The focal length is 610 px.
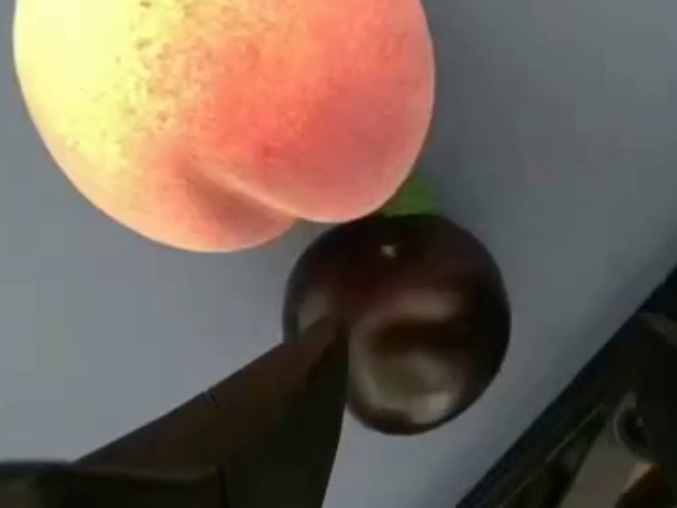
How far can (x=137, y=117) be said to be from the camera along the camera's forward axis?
10.0cm

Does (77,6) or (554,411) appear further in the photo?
(554,411)

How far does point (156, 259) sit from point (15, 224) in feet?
0.143

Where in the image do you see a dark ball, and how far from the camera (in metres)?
(398, 319), 0.139 metres

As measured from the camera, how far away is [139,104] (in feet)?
0.324

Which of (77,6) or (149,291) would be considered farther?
(149,291)

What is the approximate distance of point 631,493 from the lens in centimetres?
20.3

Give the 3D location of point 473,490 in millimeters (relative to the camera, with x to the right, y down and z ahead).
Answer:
(54, 95, 240)

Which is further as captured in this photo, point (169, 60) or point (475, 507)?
point (475, 507)

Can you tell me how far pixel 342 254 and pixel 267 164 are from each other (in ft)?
0.164

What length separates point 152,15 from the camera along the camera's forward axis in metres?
0.093

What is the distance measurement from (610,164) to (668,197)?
0.86 inches

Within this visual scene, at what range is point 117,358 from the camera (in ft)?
0.750

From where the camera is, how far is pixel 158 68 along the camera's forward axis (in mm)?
96

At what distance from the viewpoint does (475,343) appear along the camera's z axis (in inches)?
5.63

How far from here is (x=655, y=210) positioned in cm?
17.0

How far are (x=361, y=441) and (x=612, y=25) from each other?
170mm

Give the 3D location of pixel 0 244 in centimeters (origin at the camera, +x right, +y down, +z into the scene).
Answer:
(-10.6, -0.3, 20.9)

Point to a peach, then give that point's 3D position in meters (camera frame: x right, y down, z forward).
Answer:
(224, 66), at (-0.017, -0.029, 0.096)
